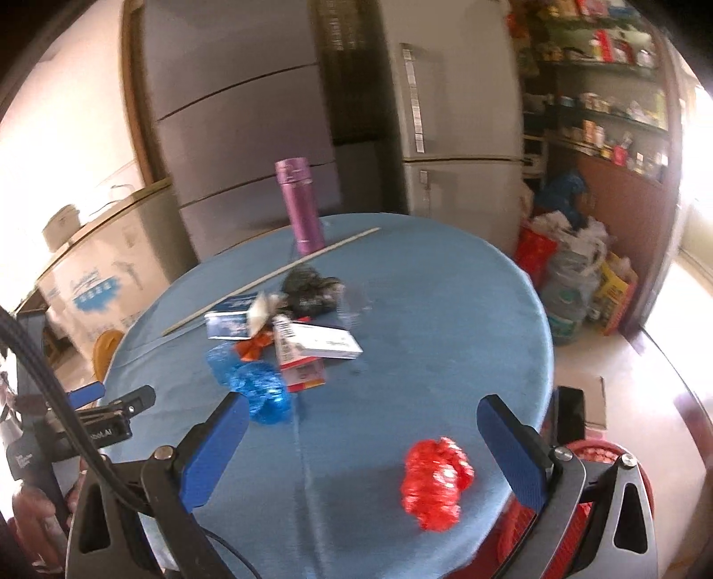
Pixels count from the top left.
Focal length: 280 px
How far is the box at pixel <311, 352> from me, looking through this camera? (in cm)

28.0 cm or so.

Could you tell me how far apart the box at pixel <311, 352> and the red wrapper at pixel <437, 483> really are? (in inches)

6.9 in or so.

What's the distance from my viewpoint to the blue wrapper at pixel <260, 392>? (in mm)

I'd estimate 267 mm.

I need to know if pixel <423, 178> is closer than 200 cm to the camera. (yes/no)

yes

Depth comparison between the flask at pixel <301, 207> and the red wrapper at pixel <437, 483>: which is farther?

My answer is the flask.

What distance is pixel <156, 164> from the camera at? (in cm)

The depth is 116.4 cm.

